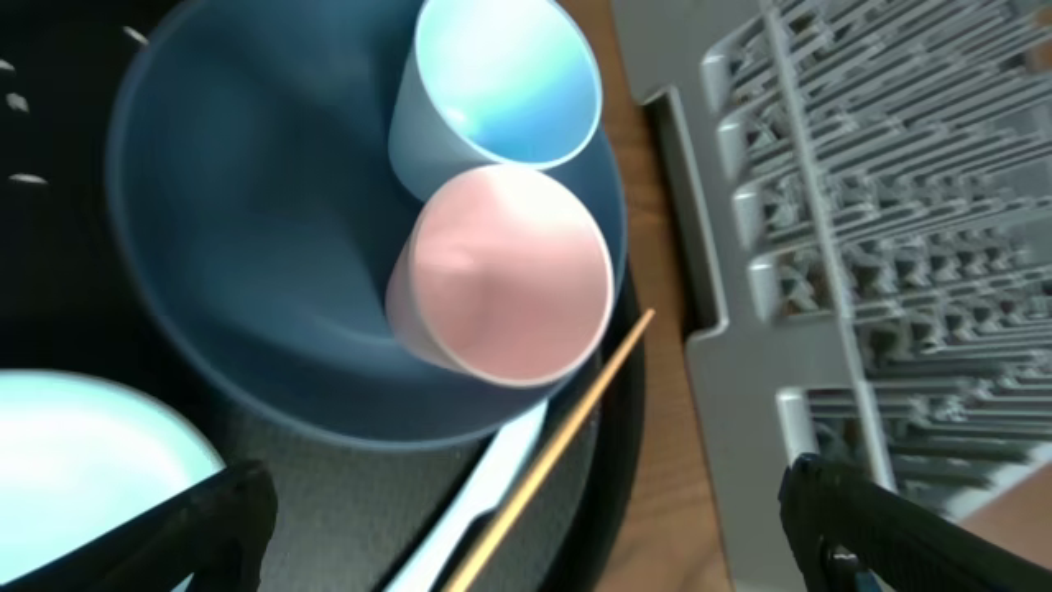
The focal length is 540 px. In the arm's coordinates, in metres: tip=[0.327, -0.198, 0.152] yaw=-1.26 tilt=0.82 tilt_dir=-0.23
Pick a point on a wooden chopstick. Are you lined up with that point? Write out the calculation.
Wooden chopstick: at (484, 548)
Where the gripper would land, going straight down: (376, 450)
Gap right in the image ≈ 0.058 m
Gap up in the image ≈ -0.044 m
Image right, in the arm's axes = (cos(yaw), sin(yaw)) = (cos(-1.26), sin(-1.26)) = (0.306, -0.952)
Image up, in the arm's axes = (-sin(yaw), cos(yaw)) = (0.952, 0.306)
Move = gap right * image right + gap up * image up = 0.058 * (0.306, -0.952) + (-0.044) * (0.952, 0.306) = (-0.024, -0.069) m
Target = tip + move = (0.327, -0.198) + (-0.024, -0.069) = (0.303, -0.267) m
Length of the move = sqrt((-0.024)^2 + (-0.069)^2) = 0.073 m
Lined up (within 0.02 m)? 0.073 >= 0.02, so no
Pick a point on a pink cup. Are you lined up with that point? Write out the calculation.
Pink cup: at (502, 278)
Where the gripper would land, going straight down: (376, 450)
Gap right in the image ≈ 0.046 m
Gap up in the image ≈ 0.069 m
Image right, in the arm's axes = (cos(yaw), sin(yaw)) = (cos(-1.26), sin(-1.26)) = (0.306, -0.952)
Image up, in the arm's axes = (-sin(yaw), cos(yaw)) = (0.952, 0.306)
Move = gap right * image right + gap up * image up = 0.046 * (0.306, -0.952) + 0.069 * (0.952, 0.306) = (0.080, -0.023) m
Target = tip + move = (0.327, -0.198) + (0.080, -0.023) = (0.407, -0.221) m
Length of the move = sqrt(0.080^2 + (-0.023)^2) = 0.083 m
Lined up (within 0.02 m)? 0.083 >= 0.02, so no
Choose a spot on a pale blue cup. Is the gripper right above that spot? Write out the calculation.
Pale blue cup: at (498, 104)
Where the gripper would land, going straight down: (376, 450)
Gap right in the image ≈ 0.046 m
Gap up in the image ≈ 0.152 m
Image right, in the arm's axes = (cos(yaw), sin(yaw)) = (cos(-1.26), sin(-1.26)) = (0.306, -0.952)
Image up, in the arm's axes = (-sin(yaw), cos(yaw)) = (0.952, 0.306)
Move = gap right * image right + gap up * image up = 0.046 * (0.306, -0.952) + 0.152 * (0.952, 0.306) = (0.159, 0.003) m
Target = tip + move = (0.327, -0.198) + (0.159, 0.003) = (0.486, -0.195) m
Length of the move = sqrt(0.159^2 + 0.003^2) = 0.159 m
Lined up (within 0.02 m)? 0.159 >= 0.02, so no
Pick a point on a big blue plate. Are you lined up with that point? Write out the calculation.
Big blue plate: at (265, 211)
Where the gripper would land, going straight down: (376, 450)
Gap right in the image ≈ -0.043 m
Gap up in the image ≈ 0.097 m
Image right, in the arm's axes = (cos(yaw), sin(yaw)) = (cos(-1.26), sin(-1.26)) = (0.306, -0.952)
Image up, in the arm's axes = (-sin(yaw), cos(yaw)) = (0.952, 0.306)
Move = gap right * image right + gap up * image up = -0.043 * (0.306, -0.952) + 0.097 * (0.952, 0.306) = (0.079, 0.071) m
Target = tip + move = (0.327, -0.198) + (0.079, 0.071) = (0.406, -0.127) m
Length of the move = sqrt(0.079^2 + 0.071^2) = 0.106 m
Lined up (within 0.02 m)? 0.106 >= 0.02, so no
